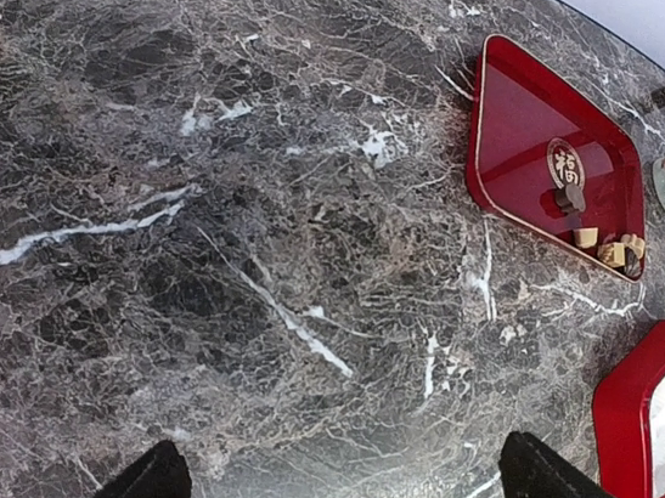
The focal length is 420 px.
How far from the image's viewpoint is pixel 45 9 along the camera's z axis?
7.54 inches

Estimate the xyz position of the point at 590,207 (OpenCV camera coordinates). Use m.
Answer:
(0.239, -0.038, 0.336)

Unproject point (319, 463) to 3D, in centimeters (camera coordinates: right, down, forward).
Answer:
(-0.8, 12.0, 21.3)

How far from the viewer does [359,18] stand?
0.274 metres

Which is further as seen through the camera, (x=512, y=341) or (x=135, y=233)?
(x=512, y=341)

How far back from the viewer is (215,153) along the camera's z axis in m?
0.221

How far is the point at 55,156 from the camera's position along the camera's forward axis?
187 mm

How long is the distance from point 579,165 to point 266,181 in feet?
0.957

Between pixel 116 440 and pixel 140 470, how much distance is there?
0.133 meters

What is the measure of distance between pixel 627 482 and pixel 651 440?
55mm

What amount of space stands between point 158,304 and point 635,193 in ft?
1.469

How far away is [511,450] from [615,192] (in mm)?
383

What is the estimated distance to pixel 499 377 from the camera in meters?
0.267

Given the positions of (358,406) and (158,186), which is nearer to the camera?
(158,186)

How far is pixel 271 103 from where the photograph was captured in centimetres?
23.8

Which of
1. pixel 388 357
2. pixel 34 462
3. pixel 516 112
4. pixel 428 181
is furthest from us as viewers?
pixel 516 112

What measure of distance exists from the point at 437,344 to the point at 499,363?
0.057m

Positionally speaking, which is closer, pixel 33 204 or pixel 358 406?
pixel 33 204

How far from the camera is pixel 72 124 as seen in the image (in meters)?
0.193

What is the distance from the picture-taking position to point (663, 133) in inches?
17.88

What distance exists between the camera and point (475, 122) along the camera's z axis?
27.5cm

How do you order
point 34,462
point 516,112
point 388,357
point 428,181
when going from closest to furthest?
point 34,462
point 388,357
point 428,181
point 516,112

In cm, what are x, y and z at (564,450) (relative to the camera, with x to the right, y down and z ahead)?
(19.3, 16.9, 28.4)
